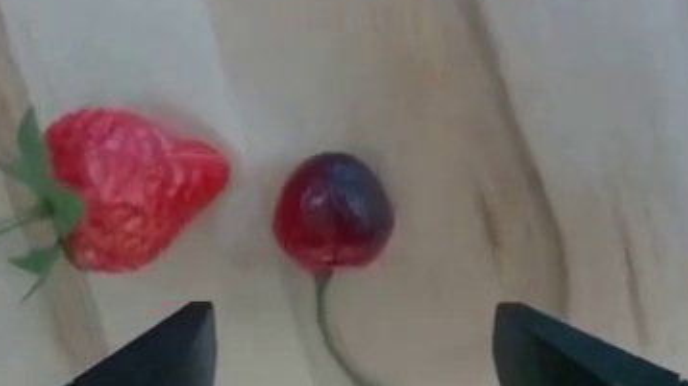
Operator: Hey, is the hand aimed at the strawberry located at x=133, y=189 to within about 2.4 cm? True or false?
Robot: false
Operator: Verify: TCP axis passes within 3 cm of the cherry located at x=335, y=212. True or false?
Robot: true
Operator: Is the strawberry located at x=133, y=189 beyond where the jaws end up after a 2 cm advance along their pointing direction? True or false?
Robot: false
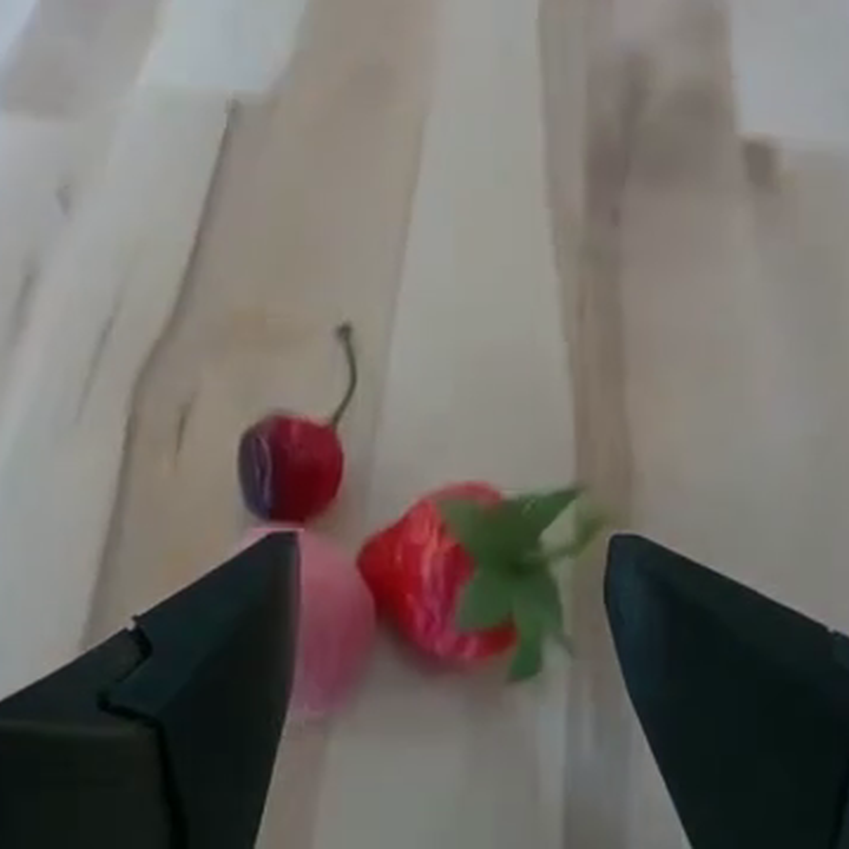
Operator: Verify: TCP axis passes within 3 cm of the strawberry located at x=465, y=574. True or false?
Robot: true
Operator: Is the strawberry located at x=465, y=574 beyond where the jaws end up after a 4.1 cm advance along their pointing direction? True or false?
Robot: false
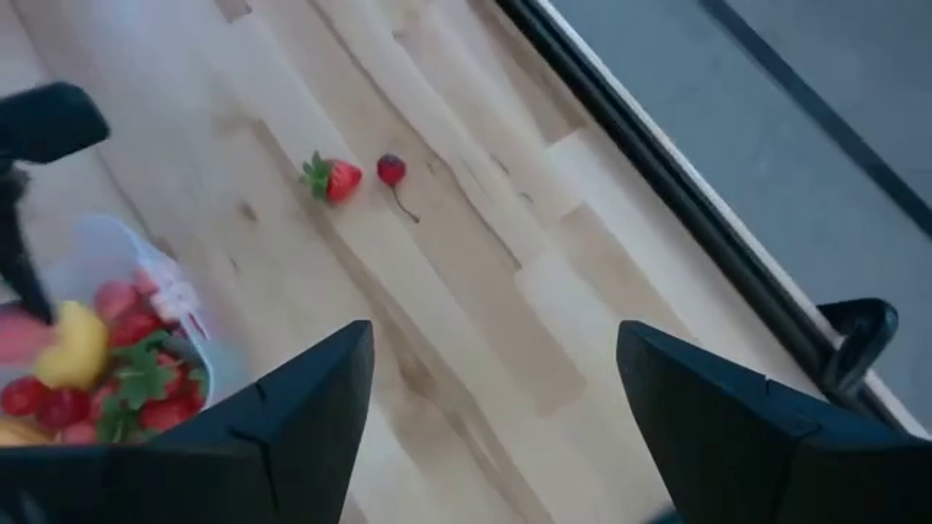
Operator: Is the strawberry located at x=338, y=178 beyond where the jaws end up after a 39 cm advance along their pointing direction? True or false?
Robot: false
